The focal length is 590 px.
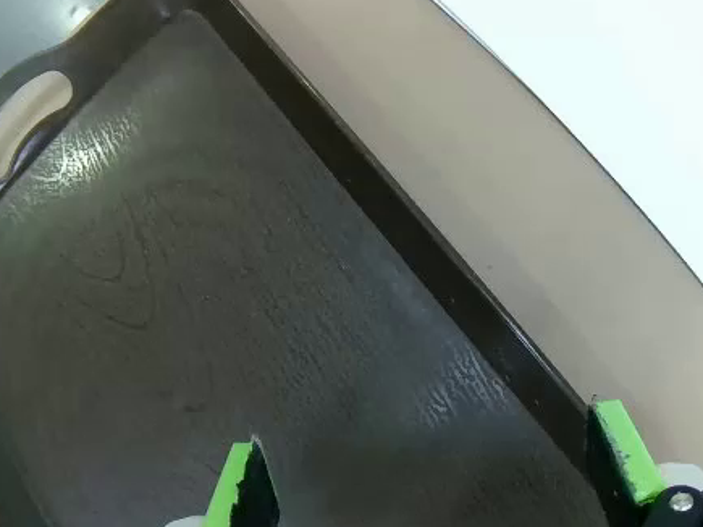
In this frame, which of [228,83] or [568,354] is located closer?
[568,354]

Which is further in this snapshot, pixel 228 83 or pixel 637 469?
pixel 228 83

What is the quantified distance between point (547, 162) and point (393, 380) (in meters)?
0.12

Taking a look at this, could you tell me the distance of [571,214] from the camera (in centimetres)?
23.6

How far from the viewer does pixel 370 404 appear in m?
0.24

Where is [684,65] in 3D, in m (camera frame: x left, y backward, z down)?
(-0.154, -0.229, -0.091)

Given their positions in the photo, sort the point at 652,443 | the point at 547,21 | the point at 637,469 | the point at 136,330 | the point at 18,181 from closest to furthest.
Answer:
the point at 637,469, the point at 652,443, the point at 547,21, the point at 136,330, the point at 18,181

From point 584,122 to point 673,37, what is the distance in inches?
2.57

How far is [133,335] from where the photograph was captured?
275 mm

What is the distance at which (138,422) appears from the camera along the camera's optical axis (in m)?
0.27

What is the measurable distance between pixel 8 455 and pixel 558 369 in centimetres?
29.9

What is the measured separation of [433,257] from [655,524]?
0.526ft

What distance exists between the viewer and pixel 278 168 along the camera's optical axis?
0.27 m

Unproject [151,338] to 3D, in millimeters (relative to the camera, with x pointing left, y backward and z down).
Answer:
(98, -273, 37)

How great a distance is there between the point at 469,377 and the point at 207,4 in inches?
9.04

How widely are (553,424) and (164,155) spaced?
0.22 m

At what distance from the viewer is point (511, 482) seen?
0.744ft

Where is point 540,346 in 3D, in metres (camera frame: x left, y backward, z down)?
(-0.078, -0.233, 0.035)

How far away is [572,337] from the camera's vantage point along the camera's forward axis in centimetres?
23.0

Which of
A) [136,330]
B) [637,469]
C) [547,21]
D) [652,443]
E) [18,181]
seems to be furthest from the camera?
[18,181]

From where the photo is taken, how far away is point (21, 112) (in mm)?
311

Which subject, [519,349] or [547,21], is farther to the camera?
[547,21]

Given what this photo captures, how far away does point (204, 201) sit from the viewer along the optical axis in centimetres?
27.3
